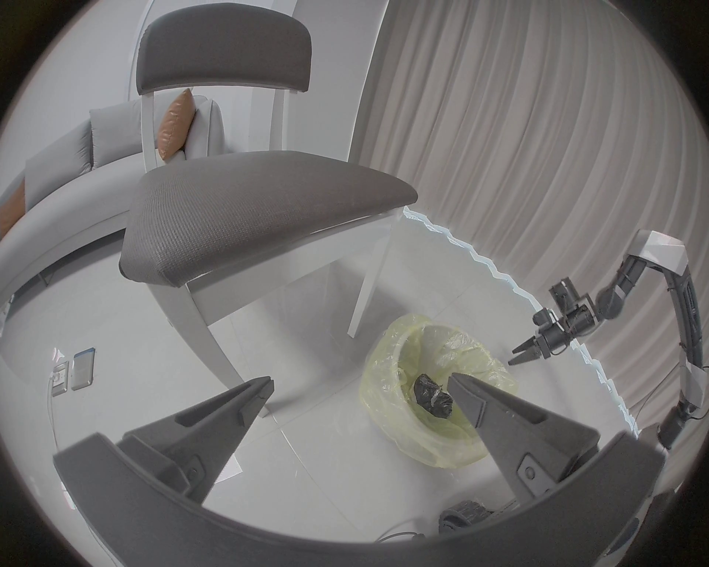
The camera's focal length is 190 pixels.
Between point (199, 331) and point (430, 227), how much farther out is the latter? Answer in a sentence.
Depth difference is 134.0 centimetres.
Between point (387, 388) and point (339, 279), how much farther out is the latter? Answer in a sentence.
Depth difference is 50.9 centimetres.
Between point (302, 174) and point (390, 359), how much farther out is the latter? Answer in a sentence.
Depth difference is 6.9 centimetres.
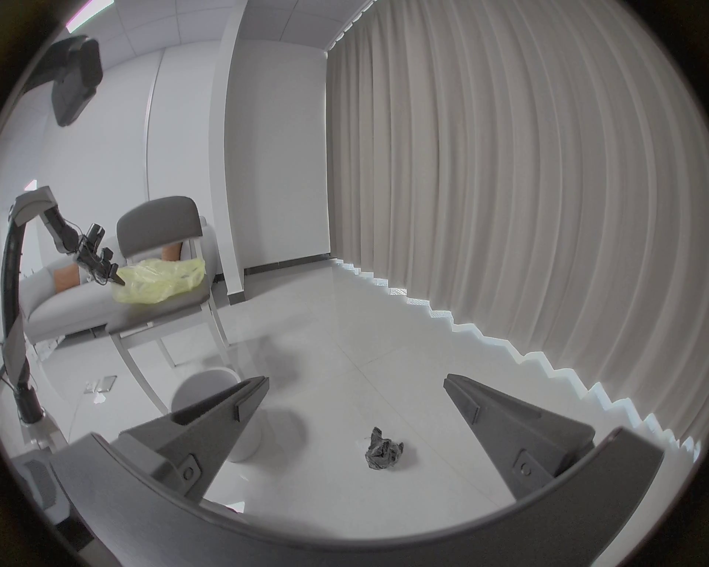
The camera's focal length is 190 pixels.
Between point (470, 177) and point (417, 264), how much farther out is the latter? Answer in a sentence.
Depth difference is 44.4 centimetres.
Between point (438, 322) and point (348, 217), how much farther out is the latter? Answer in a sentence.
Depth difference is 82.3 centimetres.
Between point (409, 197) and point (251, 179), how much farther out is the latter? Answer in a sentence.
Depth difference is 48.7 centimetres.
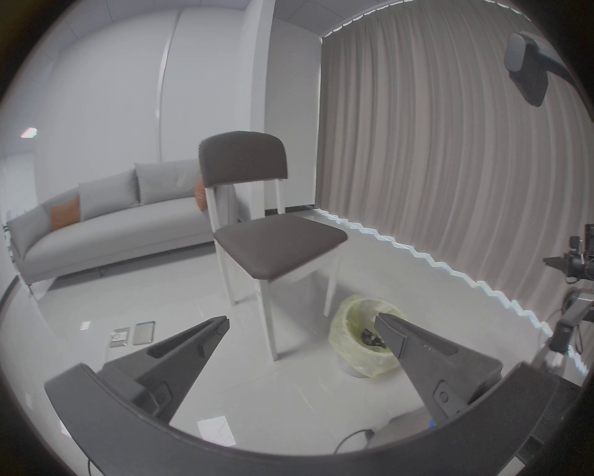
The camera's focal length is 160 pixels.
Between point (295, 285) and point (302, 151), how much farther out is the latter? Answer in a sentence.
Depth difference is 114.3 centimetres.
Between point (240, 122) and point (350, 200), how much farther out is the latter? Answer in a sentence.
Depth difference is 80.1 centimetres.
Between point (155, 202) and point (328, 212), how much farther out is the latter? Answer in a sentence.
Depth difference is 114.2 centimetres.
